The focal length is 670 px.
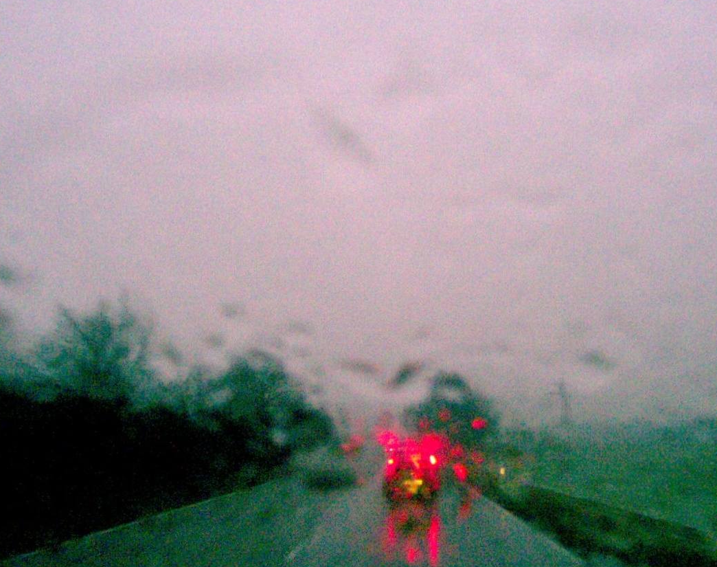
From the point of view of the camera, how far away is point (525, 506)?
14538 mm

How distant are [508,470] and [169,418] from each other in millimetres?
23938

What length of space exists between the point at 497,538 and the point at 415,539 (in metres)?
4.33

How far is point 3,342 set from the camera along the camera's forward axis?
19.0m

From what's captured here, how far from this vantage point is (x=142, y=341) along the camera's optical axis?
31337mm

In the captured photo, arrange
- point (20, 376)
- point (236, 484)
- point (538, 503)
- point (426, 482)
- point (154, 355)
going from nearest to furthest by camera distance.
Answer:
1. point (538, 503)
2. point (426, 482)
3. point (20, 376)
4. point (236, 484)
5. point (154, 355)

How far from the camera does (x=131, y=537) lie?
1085cm

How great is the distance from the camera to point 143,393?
28694mm

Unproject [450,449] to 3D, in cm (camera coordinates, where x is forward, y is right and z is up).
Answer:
(1696, 244, -432)

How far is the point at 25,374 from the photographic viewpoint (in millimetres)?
20590

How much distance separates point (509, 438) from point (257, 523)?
10101 mm

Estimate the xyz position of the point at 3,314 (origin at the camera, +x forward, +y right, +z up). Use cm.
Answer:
(1874, -946, -97)

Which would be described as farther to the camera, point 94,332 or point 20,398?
point 94,332

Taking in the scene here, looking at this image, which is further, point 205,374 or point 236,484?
point 205,374

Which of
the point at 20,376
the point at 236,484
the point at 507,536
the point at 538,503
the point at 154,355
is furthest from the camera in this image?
the point at 154,355

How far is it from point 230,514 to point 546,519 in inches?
268

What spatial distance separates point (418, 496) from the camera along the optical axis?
1668 centimetres

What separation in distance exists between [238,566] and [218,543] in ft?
6.88

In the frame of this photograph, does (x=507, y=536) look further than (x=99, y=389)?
No

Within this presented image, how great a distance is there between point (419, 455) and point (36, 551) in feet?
32.5

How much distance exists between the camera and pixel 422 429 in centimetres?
1716

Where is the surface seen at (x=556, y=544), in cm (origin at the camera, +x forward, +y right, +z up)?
(931, 300, -384)

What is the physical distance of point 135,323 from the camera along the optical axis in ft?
95.6
